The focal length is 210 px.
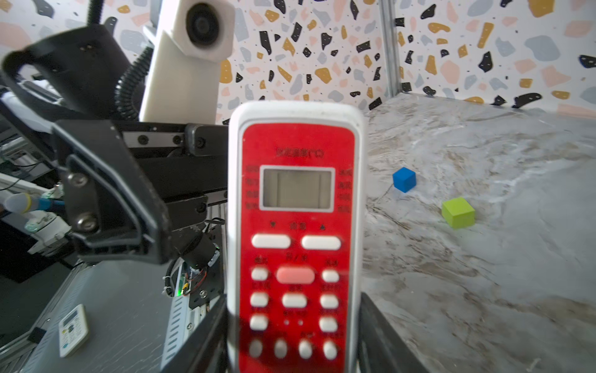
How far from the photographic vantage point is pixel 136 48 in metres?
0.542

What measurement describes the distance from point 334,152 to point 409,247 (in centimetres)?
32.4

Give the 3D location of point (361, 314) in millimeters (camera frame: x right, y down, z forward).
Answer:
(26, 47, 81)

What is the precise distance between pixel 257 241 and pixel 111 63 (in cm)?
18.7

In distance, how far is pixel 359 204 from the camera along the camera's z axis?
0.239 ft

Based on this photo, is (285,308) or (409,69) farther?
(409,69)

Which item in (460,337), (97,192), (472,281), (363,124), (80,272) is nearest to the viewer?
(363,124)

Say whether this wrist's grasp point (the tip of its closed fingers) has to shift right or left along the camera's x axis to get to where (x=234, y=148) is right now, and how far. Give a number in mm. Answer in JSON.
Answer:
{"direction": "left", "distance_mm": 19}

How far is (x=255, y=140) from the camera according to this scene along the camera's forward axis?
7.1cm

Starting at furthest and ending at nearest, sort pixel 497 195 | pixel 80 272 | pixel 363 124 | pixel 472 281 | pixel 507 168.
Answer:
pixel 80 272 > pixel 507 168 > pixel 497 195 > pixel 472 281 > pixel 363 124

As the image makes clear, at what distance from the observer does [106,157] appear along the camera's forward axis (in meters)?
0.085

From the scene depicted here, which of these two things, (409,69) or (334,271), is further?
(409,69)

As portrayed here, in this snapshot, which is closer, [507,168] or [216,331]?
[216,331]

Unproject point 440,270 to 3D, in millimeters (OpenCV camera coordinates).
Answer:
(203, 111, 288)

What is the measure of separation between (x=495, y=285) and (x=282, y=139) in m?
0.336

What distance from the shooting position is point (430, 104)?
2.028 ft

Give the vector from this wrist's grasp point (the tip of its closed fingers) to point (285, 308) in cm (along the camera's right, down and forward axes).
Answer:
(-0.2, -0.9, -2.0)

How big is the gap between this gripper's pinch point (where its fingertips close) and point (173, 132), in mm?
127

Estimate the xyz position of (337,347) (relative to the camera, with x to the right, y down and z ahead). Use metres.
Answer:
(0.016, 0.055, 0.075)

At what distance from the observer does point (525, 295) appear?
23.8 centimetres

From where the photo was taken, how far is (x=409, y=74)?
0.719m

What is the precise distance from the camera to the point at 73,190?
0.099 meters

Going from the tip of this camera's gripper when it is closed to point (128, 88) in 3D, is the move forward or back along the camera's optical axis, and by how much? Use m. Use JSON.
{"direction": "forward", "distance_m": 0.054}

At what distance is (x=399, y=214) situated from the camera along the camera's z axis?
0.381 m

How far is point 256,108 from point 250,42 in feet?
2.178

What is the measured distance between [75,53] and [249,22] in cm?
56.6

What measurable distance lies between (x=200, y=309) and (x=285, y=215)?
0.416 meters
